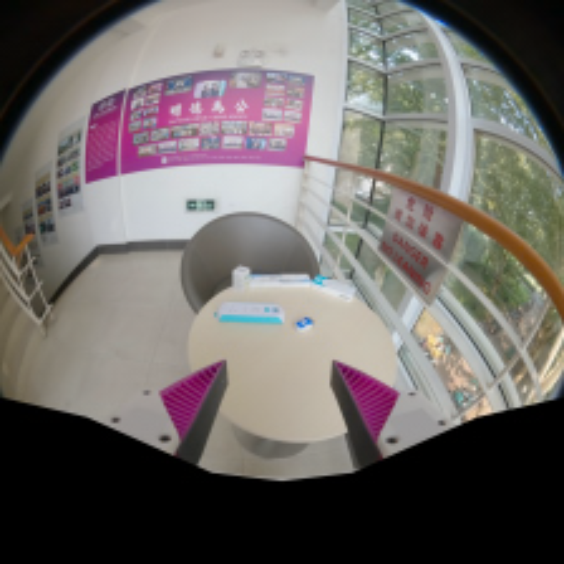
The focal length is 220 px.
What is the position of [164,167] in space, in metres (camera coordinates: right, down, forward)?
(-1.324, -1.283, 1.978)

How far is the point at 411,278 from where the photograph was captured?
0.716 metres

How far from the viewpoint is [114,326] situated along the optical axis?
1.398 m

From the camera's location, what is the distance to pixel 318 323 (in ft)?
2.153

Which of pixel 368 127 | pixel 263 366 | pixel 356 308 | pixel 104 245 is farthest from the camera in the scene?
pixel 104 245

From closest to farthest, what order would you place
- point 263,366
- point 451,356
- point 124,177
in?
point 263,366 < point 451,356 < point 124,177

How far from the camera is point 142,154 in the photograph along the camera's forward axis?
1.807 metres

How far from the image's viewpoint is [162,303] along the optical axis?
1731 millimetres

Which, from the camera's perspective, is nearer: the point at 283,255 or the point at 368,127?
the point at 283,255

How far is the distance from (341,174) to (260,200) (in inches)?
40.29

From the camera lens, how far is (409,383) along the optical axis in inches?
62.17

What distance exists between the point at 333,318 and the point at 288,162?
6.831ft

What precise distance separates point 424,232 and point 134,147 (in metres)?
2.810

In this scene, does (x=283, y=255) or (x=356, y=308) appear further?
(x=283, y=255)

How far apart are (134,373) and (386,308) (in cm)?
153.1

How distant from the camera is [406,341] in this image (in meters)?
0.708

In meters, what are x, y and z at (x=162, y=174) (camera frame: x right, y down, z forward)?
(-1.369, -1.212, 2.025)

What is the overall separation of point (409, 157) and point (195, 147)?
2.341 meters

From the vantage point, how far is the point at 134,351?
1263 mm

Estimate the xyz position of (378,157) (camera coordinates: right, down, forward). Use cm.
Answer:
(124.1, -159.2, 230.6)

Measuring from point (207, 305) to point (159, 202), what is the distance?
7.242 ft

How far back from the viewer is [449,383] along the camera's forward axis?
1.141 meters

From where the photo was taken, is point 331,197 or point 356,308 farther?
point 331,197
